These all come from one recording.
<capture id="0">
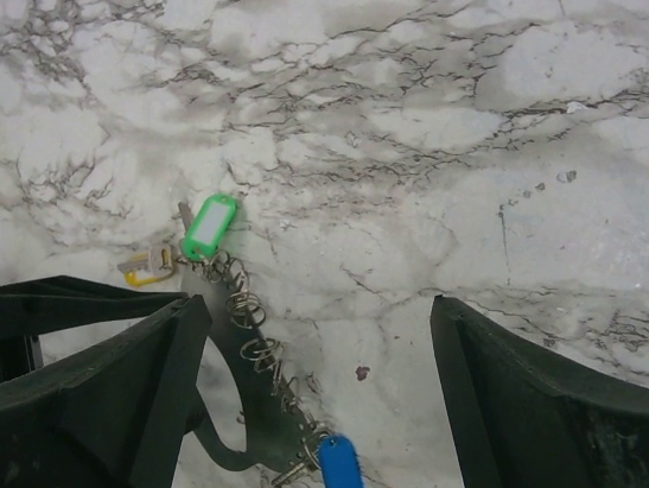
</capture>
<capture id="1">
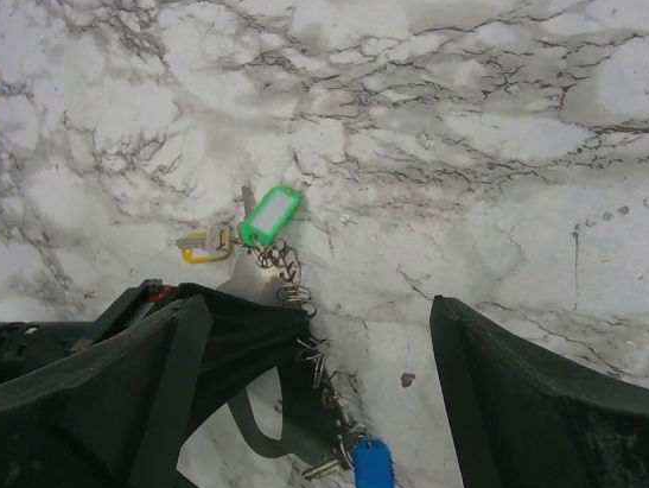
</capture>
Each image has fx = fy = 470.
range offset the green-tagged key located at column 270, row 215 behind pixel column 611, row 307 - 3 in
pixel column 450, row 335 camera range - 5 in
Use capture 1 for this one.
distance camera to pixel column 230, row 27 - 14 in
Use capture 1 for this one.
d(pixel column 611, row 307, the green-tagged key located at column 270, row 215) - 8 in
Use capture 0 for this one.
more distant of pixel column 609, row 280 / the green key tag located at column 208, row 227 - The green key tag located at column 208, row 227
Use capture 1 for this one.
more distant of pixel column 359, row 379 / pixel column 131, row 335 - Pixel column 359, row 379
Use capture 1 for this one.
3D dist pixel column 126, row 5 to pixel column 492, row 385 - 19 in
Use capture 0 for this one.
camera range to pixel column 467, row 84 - 10 in
